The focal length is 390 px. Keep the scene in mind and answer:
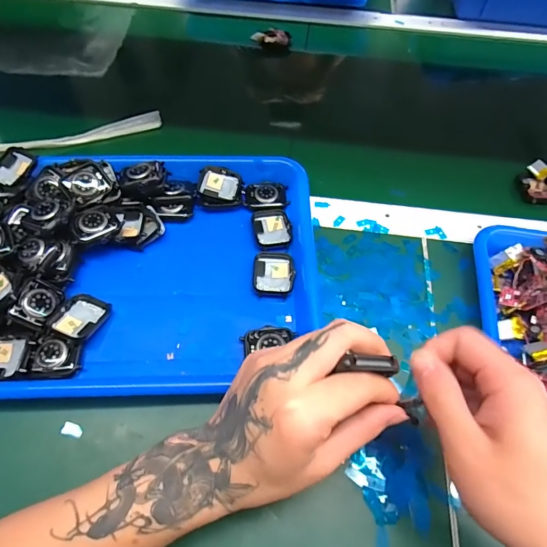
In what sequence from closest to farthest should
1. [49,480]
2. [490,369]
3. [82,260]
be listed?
[490,369]
[49,480]
[82,260]

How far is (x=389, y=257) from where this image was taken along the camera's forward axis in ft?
1.268

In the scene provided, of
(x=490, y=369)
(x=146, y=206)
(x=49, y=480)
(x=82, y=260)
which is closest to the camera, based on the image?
(x=490, y=369)

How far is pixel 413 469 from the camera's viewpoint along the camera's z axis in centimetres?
28.8

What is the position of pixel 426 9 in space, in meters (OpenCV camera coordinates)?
(0.306, -0.529, 0.771)

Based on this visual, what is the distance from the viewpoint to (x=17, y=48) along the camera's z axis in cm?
77.3

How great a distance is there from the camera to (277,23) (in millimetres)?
653

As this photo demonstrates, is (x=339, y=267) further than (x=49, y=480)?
Yes

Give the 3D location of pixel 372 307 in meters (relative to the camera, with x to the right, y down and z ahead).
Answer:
(0.092, 0.031, 0.358)

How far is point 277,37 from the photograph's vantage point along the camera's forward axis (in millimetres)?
586

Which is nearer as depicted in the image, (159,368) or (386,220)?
(159,368)

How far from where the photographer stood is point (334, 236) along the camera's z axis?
399 mm

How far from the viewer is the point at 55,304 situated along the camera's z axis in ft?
1.091

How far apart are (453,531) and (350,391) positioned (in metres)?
0.163

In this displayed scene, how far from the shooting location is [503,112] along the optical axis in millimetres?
1101

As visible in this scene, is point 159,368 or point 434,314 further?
point 434,314

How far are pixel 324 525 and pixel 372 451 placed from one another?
62 millimetres

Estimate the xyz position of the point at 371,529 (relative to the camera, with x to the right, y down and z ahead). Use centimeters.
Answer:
(6.9, 18.0, 27.2)

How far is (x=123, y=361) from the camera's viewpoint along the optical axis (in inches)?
12.79

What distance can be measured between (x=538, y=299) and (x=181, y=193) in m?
0.348

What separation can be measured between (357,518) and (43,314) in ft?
0.965

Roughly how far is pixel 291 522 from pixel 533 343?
243mm

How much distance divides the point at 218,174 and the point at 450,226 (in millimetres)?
254
